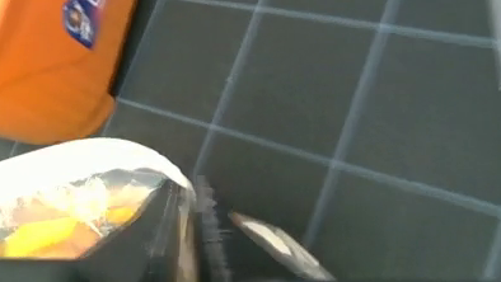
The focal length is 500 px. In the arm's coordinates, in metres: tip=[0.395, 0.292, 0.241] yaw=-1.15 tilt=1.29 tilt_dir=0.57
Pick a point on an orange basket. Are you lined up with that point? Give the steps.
Orange basket: at (29, 80)
Where the gripper would land, going straight down: (340, 270)
Offset right in the image: about -0.185 m
Offset up in the image: about 0.130 m
Image right, in the arm's axes = (cos(yaw), sin(yaw)) = (cos(-1.15), sin(-1.15)) = (0.408, -0.913)
Image up, in the arm's axes = (-sin(yaw), cos(yaw)) = (0.913, 0.408)
Move = offset right * image right + offset up * image up = -0.185 * (0.408, -0.913) + 0.130 * (0.913, 0.408) = (0.043, 0.222) m
Goal = tip + move = (0.395, 0.292) + (0.043, 0.222) = (0.438, 0.514) m
Length of the move = sqrt(0.043^2 + 0.222^2) = 0.226 m
Lined up (within 0.02 m)? 0.226 >= 0.02, so no
